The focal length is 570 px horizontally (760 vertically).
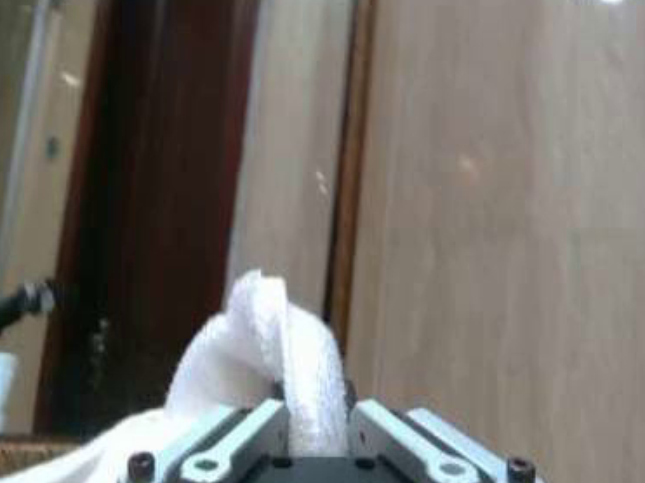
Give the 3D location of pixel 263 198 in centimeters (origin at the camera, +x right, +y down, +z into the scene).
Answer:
(-11.1, -6.0, 103.8)

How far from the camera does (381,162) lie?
0.885 meters

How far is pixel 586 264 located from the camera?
2.193 feet

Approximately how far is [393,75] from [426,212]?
18.5 centimetres

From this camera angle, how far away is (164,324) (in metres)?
1.203

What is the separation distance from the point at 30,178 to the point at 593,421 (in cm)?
168.6

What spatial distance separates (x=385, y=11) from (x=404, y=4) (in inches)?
1.42

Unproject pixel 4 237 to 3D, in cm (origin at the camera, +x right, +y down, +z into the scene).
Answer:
(-102.9, -1.0, 175.7)

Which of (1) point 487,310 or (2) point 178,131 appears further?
(2) point 178,131

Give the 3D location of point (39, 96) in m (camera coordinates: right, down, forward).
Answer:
(-0.929, -0.356, 1.775)

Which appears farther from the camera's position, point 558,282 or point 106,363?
point 106,363

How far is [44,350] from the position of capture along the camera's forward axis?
1.552 metres

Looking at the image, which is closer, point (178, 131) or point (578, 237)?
point (578, 237)

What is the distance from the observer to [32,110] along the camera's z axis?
177.7cm

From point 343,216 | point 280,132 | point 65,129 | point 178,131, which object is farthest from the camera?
point 65,129

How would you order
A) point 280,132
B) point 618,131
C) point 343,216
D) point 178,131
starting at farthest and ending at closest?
point 178,131
point 280,132
point 343,216
point 618,131

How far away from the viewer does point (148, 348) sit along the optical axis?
1232mm

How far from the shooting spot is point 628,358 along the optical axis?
0.628 metres

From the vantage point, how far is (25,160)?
5.825ft

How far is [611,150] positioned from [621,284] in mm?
116

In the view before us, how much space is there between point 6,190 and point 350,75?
57.40 inches

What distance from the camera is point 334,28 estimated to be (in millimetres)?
993

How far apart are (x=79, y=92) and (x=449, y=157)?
1.189 metres
